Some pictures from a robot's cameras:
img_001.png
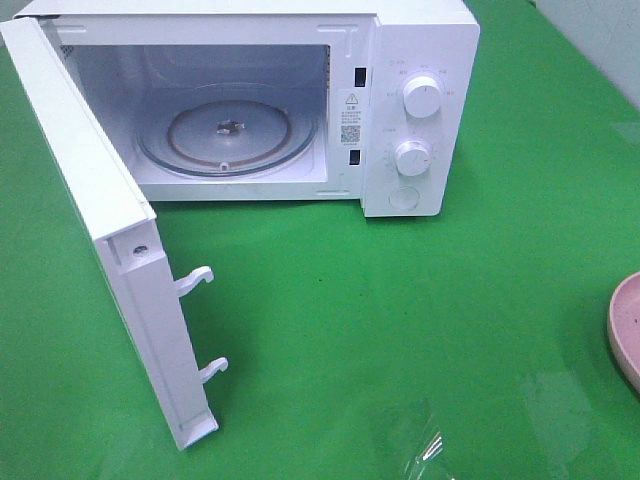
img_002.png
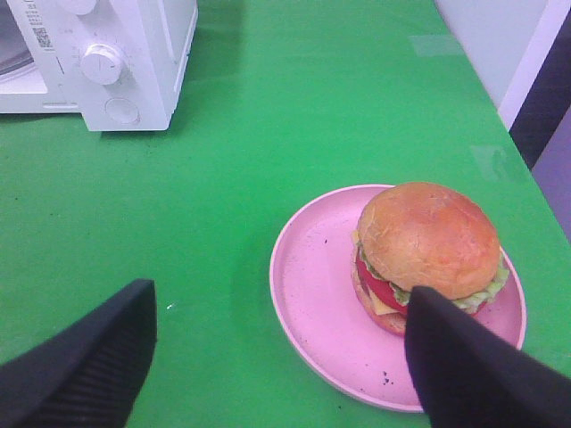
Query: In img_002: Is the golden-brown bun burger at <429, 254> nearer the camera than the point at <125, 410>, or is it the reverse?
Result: point at <125, 410>
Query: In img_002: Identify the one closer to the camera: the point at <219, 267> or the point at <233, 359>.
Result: point at <233, 359>
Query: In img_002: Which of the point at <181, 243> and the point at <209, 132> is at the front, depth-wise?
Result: point at <181, 243>
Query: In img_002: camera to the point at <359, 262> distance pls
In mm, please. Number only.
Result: 358
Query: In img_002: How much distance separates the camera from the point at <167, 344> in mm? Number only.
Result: 368
